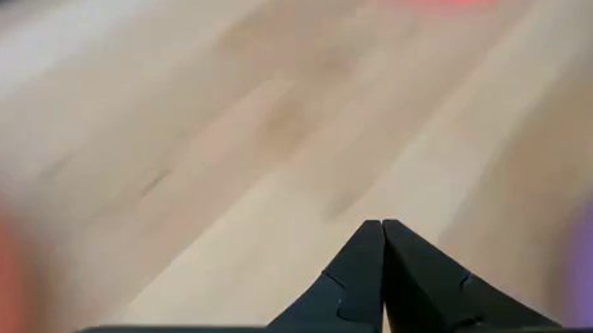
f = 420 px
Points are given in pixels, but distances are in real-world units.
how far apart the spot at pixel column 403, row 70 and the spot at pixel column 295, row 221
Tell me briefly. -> It comes to 123 mm.
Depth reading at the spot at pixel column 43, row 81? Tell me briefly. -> Roughly 249 mm from the viewpoint.
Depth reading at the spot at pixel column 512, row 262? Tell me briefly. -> Maybe 208 mm.
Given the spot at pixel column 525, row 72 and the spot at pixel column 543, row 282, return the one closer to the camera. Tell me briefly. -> The spot at pixel column 543, row 282 is in front.
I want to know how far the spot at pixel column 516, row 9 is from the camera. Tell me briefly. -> Somewhere near 293 mm.
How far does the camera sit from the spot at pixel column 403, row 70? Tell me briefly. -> That's 262 mm.
